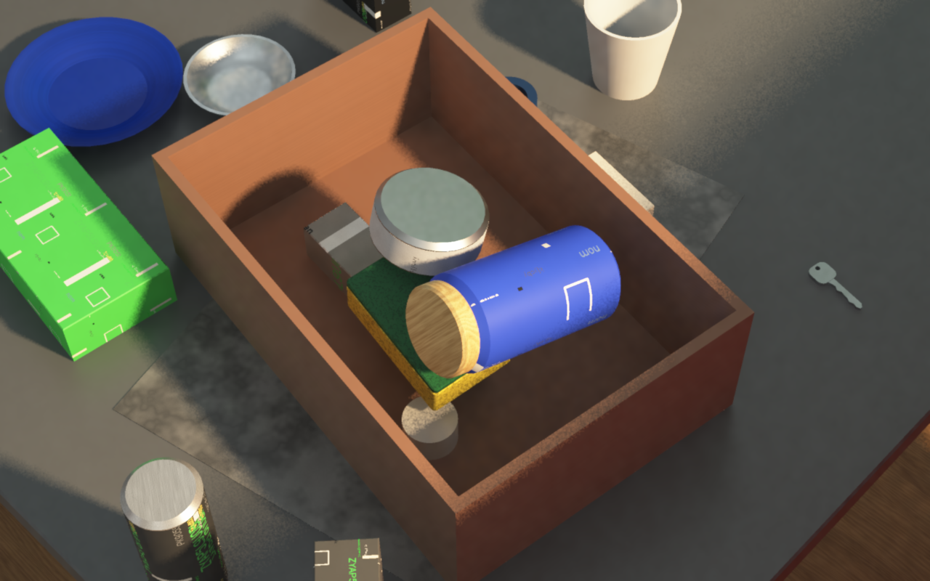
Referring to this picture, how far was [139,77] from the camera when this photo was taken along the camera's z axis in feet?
4.65

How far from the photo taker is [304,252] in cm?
130.3

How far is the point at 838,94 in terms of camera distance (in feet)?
4.61

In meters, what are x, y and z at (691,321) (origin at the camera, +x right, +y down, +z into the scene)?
(0.166, 0.023, 1.187)

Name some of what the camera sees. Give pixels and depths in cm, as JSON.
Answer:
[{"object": "plate", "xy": [94, 80], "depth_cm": 141.6}, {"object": "bowl", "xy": [236, 72], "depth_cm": 142.1}]

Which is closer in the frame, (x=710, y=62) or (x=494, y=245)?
(x=494, y=245)

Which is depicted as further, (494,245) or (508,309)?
(494,245)

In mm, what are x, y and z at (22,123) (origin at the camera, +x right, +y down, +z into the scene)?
(-374, -141, 1364)

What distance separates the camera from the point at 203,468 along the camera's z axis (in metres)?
1.19

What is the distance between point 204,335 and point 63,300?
11.0 cm

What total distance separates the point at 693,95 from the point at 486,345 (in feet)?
1.40

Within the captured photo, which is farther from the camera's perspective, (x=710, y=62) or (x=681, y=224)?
(x=710, y=62)

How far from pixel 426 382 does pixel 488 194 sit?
24.5cm

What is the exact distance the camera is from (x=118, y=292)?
123.2 cm

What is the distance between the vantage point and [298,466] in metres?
1.19

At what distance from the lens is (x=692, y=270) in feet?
3.76

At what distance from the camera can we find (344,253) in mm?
1256

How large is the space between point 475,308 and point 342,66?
0.28 m
